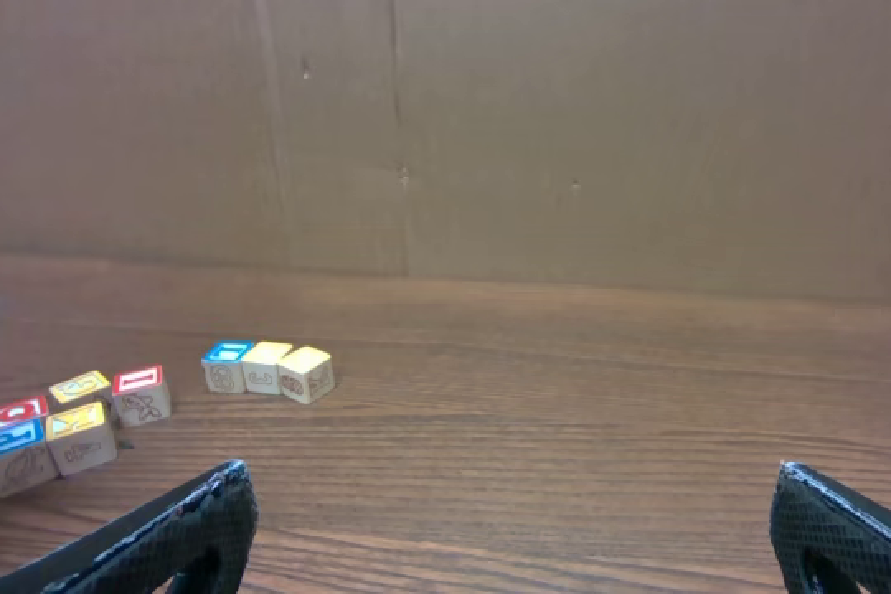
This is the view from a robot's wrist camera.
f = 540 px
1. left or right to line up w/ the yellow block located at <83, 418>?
Left
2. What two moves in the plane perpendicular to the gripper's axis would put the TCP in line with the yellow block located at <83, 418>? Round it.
Left: 28 cm / down: 15 cm
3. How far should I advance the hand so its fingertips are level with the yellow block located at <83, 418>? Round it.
21 cm
